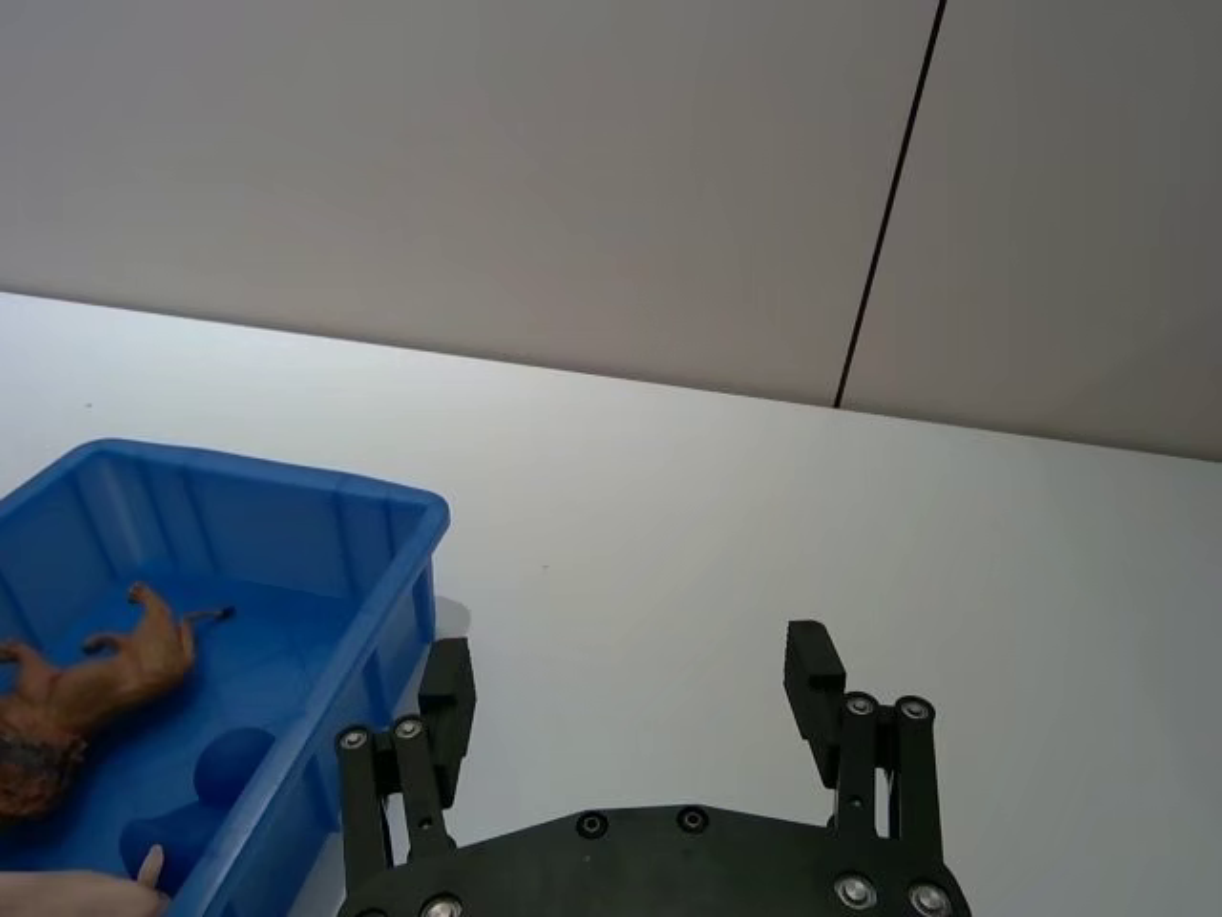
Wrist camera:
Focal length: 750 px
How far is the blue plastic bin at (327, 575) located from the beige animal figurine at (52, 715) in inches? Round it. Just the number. 5
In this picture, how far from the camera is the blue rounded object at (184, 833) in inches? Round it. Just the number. 10
